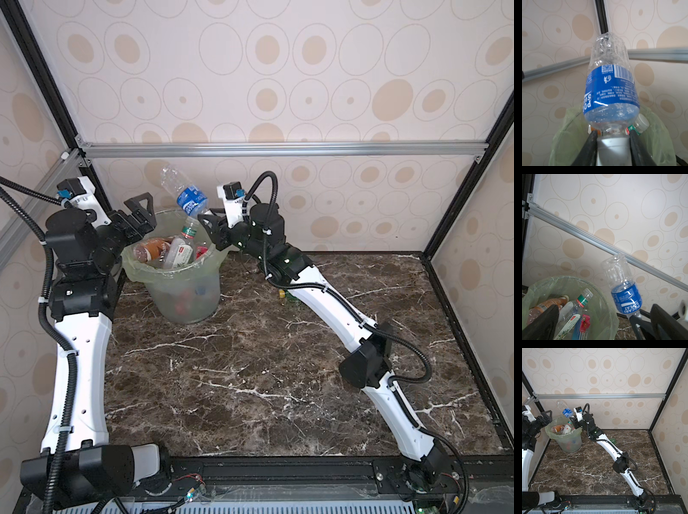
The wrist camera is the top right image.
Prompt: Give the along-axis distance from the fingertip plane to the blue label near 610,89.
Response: 13mm

